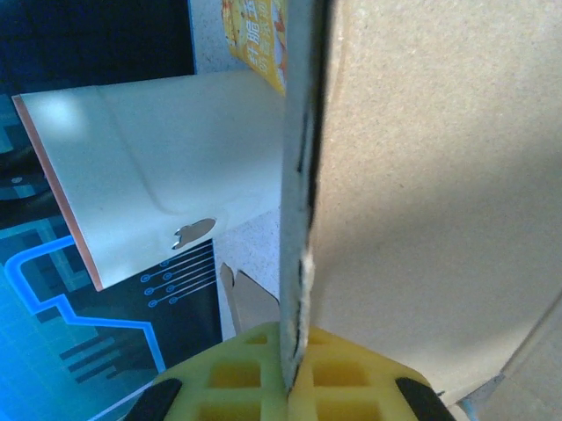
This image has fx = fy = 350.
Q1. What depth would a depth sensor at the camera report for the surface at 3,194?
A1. 25.0cm

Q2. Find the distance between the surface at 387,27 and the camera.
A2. 7.2cm

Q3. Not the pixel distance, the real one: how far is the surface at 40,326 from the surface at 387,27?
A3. 65.8cm

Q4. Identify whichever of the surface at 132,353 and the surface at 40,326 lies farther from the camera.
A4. The surface at 132,353

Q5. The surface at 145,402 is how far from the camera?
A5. 5.7cm

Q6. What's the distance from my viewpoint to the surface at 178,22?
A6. 43.4cm

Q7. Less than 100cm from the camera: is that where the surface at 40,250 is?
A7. Yep

